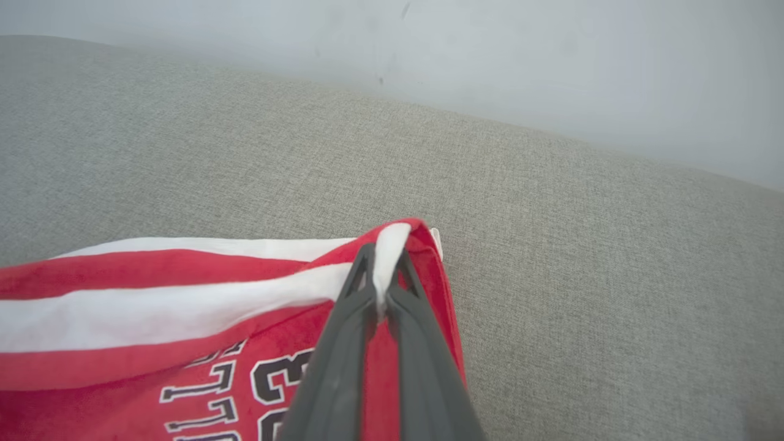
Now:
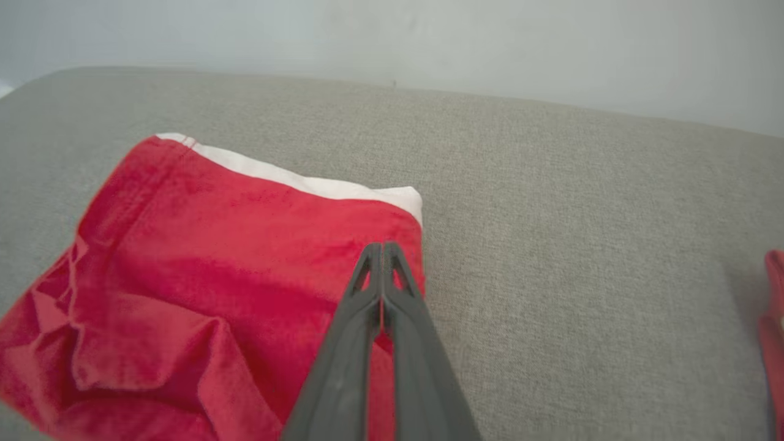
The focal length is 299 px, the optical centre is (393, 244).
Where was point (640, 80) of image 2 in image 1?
[663, 106]
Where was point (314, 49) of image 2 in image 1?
[284, 31]
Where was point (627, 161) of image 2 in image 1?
[643, 245]
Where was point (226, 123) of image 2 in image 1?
[146, 141]
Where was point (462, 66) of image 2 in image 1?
[457, 68]
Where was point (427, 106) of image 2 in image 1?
[402, 136]
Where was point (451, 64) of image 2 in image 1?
[445, 64]
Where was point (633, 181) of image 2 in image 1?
[648, 278]
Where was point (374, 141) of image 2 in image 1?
[327, 187]
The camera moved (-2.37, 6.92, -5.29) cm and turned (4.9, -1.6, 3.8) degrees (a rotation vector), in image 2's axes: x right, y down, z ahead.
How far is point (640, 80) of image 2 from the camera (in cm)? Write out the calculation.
Same point in image 1: (663, 106)
Lens distortion: too large to triangulate
Estimated depth ≈ 38.0 cm
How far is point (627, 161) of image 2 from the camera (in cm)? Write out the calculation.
Same point in image 1: (643, 245)
Lens distortion: small
With the camera's turn undone = (643, 245) rotated by (-4.9, 1.6, -3.8) degrees = (658, 254)
Shift in y = 254 − 161 = 93 px
Pixels from centre = 254 − 244 = 10 px
Depth = (focal length × move down − pixels from centre × move ahead) / shift = (299 × 6.92 − 10 × (-5.29)) / 93 = (2069.08 − (-52.9)) / 93 = 2121.98 / 93 = 22.8 cm
